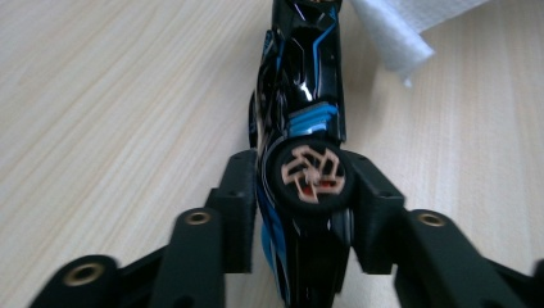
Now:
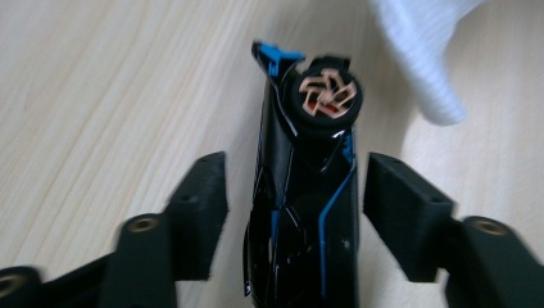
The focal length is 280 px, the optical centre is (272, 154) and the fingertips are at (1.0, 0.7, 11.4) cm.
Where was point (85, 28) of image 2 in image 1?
[93, 26]
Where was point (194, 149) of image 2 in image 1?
[180, 124]
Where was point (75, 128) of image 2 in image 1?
[66, 102]
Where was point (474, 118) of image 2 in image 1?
[427, 111]
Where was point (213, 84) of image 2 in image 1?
[205, 74]
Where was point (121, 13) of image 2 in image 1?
[129, 18]
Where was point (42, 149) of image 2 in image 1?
[29, 117]
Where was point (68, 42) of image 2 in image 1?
[75, 36]
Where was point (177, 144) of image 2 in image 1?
[164, 119]
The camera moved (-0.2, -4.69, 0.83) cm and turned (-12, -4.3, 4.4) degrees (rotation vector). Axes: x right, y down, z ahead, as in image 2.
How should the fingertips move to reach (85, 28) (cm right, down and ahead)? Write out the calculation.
Match in image 1: (93, 26)
Lens distortion: small
With the camera's turn undone = (93, 26) rotated by (12, 4.3, -4.4) degrees = (90, -30)
Parallax in y = -30 - 28 = -58 px
Pixels from centre = -30 - 154 = -184 px
Depth = (focal length * move down - pixels from centre * move ahead) / parallax = (280 * (-4.69) - (-184) * 0.83) / (-58) = (-1313.2 - (-152.72)) / (-58) = -1160.48 / (-58) = 20.0 cm
Right of the camera ~ -13.5 cm
Down from the camera ~ -9.1 cm
From the fingertips = (right, down, depth) - fingertips = (-13.5, -9.1, 20.0) - (1.0, 0.7, 11.4) = (-14.5, -9.8, 8.6) cm
If I closed now, would that point be between the fingertips? no
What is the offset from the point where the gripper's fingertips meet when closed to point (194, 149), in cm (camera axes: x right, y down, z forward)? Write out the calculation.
Match in image 1: (180, 124)
Lens distortion: small
With the camera's turn undone = (180, 124) rotated by (12, 4.3, -4.4) degrees = (195, 70)
Parallax in y = 70 - 149 = -79 px
Pixels from centre = 70 - 154 = -84 px
Depth = (focal length * move down - pixels from centre * move ahead) / parallax = (280 * (-4.69) - (-84) * 0.83) / (-79) = (-1313.2 - (-69.72)) / (-79) = -1243.48 / (-79) = 15.7 cm
Right of the camera = (x - centre x) * depth / focal length = (194 - 272) * 15.7 / 280 = -4.4 cm
Down from the camera = (y - centre y) * depth / focal length = (149 - 154) * 15.7 / 280 = -0.3 cm
From the fingertips = (right, down, depth) - fingertips = (-4.4, -0.3, 15.7) - (1.0, 0.7, 11.4) = (-5.4, -1.0, 4.3) cm
If I closed now, would that point be between the fingertips? no
